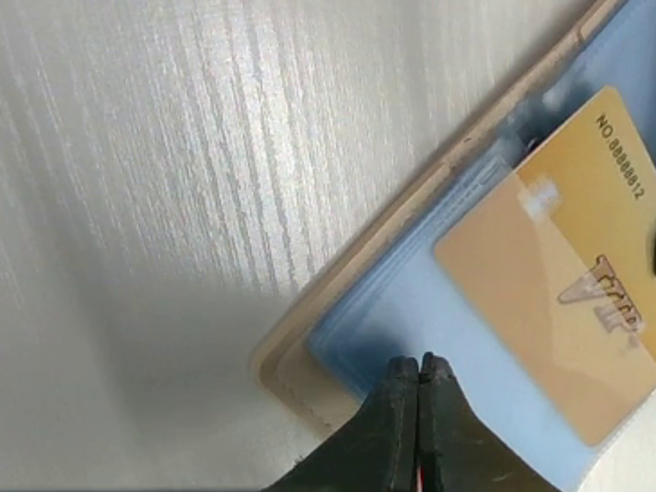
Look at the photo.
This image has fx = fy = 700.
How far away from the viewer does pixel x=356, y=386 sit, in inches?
5.7
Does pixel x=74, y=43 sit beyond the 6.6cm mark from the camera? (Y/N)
Y.
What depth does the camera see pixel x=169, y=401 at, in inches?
5.2
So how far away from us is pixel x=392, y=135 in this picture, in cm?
14.3
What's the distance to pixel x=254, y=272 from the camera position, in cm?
13.5
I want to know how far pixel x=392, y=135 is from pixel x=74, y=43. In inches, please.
2.4
